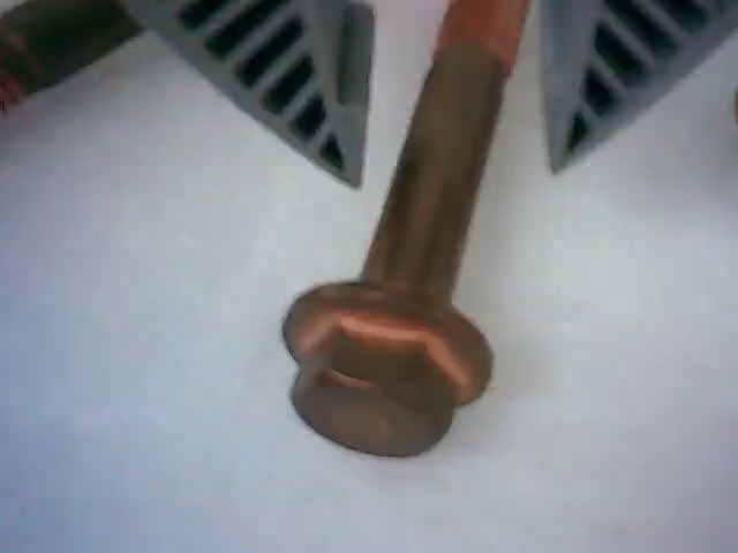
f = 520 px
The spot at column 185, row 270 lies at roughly 0.149 metres from the camera.
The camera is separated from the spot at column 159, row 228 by 0.145 metres.
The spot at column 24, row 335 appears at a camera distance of 0.154 metres.
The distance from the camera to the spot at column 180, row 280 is 0.150 metres.
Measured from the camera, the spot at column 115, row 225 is 0.145 metres away.
